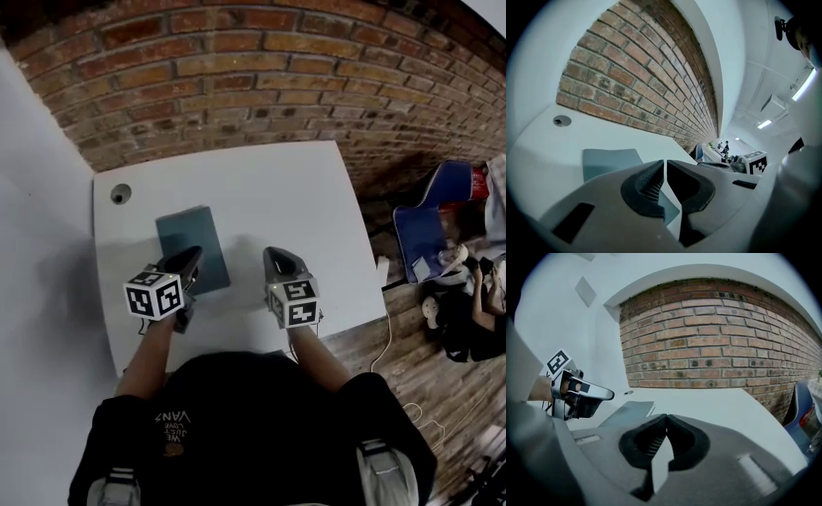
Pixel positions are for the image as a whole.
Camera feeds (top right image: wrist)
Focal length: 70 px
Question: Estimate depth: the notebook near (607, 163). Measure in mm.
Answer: I'd estimate 148mm.

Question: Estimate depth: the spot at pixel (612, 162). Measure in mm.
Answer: I'd estimate 158mm.

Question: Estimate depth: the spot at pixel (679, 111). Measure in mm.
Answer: I'd estimate 598mm.

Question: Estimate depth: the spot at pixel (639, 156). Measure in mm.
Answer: I'd estimate 262mm.

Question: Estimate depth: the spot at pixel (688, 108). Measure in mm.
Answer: I'd estimate 649mm.

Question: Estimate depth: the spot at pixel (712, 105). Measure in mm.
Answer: I'd estimate 962mm.

